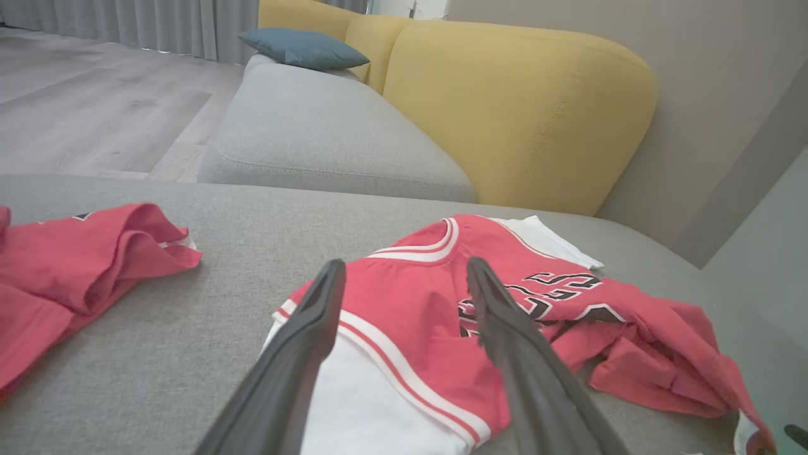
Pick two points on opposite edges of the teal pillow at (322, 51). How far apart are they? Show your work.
Real span ≈ 64.8 cm
Opposite edges: (240, 35), (369, 61)
Span in the image = √((369 - 240)² + (61 - 35)²) = 132 px
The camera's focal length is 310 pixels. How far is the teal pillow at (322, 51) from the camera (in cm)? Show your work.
Depth = focal length · real span / span in the image = 310 · 64.8 / 132 = 152.2 cm
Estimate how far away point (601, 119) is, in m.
0.612
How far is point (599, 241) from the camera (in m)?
0.486
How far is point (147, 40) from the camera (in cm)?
266.6
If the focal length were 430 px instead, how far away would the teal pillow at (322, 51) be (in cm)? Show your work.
Depth = focal length · real span / span in the image = 430 · 64.8 / 132 = 211.1 cm
